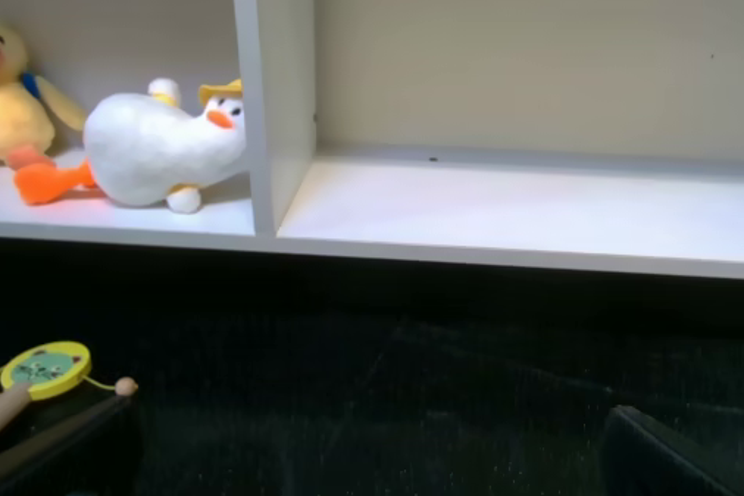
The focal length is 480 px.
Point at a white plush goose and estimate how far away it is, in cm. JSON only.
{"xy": [161, 144], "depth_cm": 31.2}
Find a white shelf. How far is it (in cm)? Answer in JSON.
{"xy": [565, 212], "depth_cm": 35.6}
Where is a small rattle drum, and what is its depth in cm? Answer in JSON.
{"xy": [28, 380], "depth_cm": 29.6}
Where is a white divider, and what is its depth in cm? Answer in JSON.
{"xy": [272, 109], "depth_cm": 29.1}
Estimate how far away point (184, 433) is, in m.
0.286
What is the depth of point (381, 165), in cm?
42.8
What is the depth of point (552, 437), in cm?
29.0
